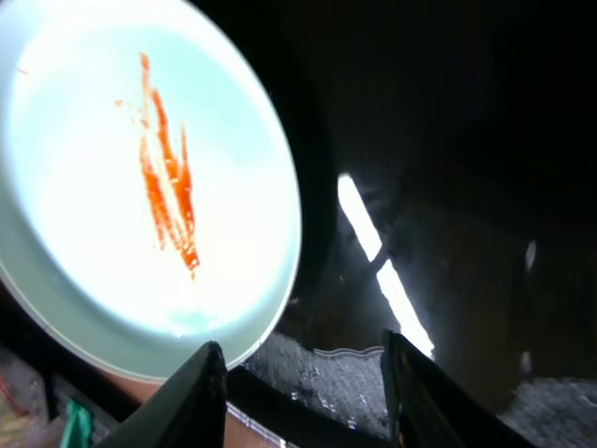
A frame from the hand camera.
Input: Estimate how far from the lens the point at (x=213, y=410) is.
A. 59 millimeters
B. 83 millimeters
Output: B.
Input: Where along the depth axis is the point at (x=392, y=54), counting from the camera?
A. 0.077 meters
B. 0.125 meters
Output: B.
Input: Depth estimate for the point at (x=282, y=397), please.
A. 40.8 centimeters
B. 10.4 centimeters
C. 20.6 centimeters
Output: C.
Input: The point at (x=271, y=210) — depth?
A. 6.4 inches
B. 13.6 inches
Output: A.
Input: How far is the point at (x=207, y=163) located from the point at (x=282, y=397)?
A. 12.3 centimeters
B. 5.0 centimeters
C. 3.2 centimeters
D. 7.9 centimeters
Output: A.
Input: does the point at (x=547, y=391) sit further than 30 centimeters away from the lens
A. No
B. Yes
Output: A.
